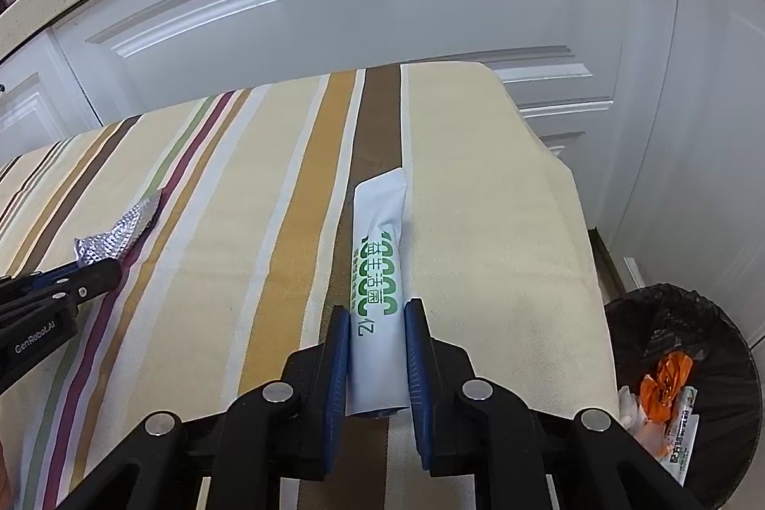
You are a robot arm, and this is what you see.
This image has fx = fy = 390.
Suppose the robot picks up the white sachet near (379, 382), then the foil wrapper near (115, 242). Which way does its hand move between the picks, left or right? Answer: left
Which way should the wrist camera pan, right or left, to push the foil wrapper out of the image soonest? Answer: right
Would panning the wrist camera slightly left bring the round black-lined trash bin near (657, 320) nearer the image centre? Answer: no
Compared with the foil wrapper, does the white sachet near (379, 382) need the focus ring turned more toward minimum focus? Answer: yes
If the photo were rotated 90 degrees clockwise, which would be further left: the white sachet near (379, 382) or the foil wrapper? Answer: the white sachet
Towing the foil wrapper and the white sachet near (379, 382) away from the lens together, is the white sachet near (379, 382) the trailing one? Answer: yes
